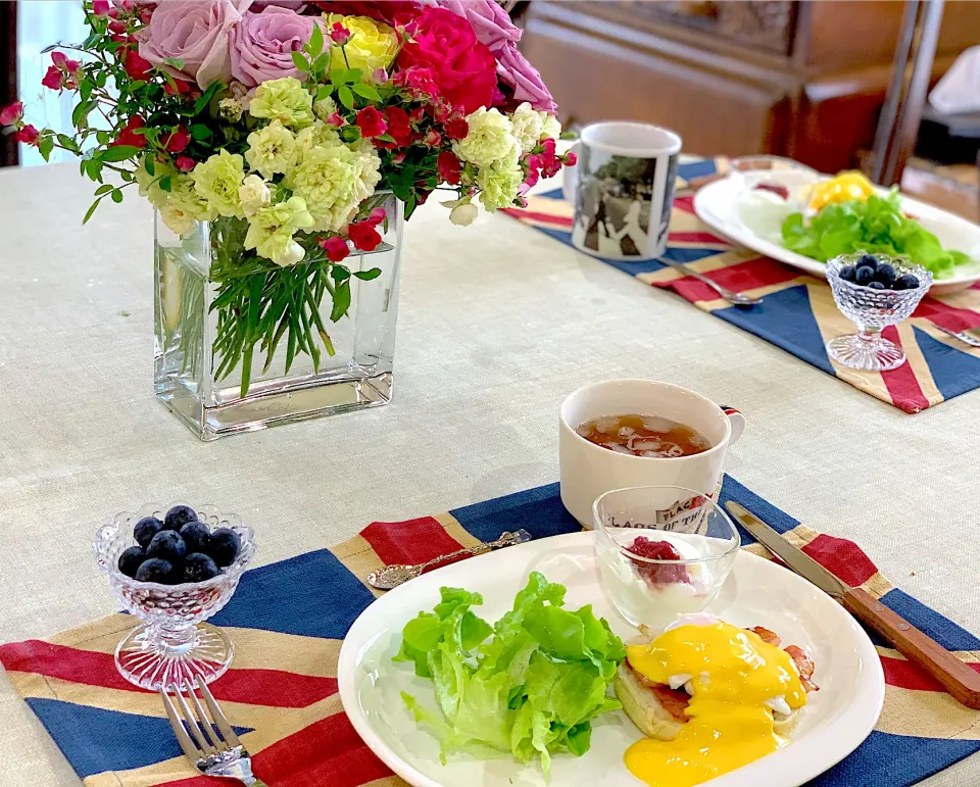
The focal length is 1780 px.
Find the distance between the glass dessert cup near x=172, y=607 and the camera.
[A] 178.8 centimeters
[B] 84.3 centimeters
B
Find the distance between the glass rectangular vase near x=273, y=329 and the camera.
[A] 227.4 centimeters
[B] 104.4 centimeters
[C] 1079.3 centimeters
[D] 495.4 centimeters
B
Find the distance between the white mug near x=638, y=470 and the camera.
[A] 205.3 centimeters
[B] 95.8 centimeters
B
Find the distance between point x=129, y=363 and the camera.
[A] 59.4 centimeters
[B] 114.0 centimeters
B
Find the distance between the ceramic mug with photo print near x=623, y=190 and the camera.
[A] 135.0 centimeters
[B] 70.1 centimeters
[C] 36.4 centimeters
A
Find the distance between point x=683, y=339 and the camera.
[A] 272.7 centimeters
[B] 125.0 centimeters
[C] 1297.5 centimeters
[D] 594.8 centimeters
B
